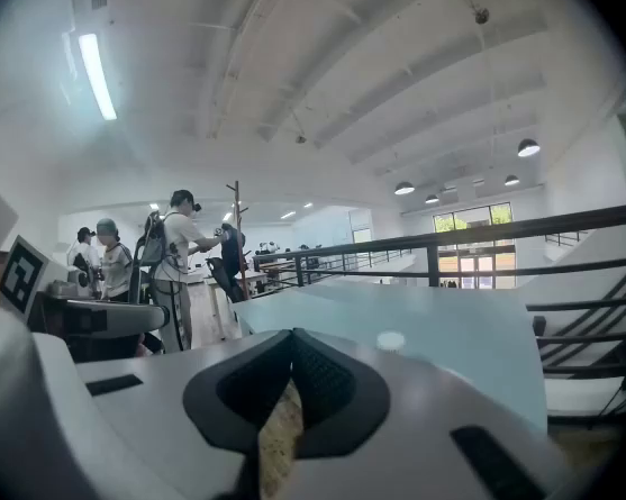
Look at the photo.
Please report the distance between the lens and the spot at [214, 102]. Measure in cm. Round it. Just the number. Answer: 190
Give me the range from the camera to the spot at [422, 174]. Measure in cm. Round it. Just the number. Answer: 521
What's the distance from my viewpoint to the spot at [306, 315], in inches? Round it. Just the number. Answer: 28
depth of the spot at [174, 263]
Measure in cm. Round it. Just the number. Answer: 111
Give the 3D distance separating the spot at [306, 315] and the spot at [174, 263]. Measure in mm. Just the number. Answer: 1174
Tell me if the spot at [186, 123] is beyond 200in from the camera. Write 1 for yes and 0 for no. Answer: 0
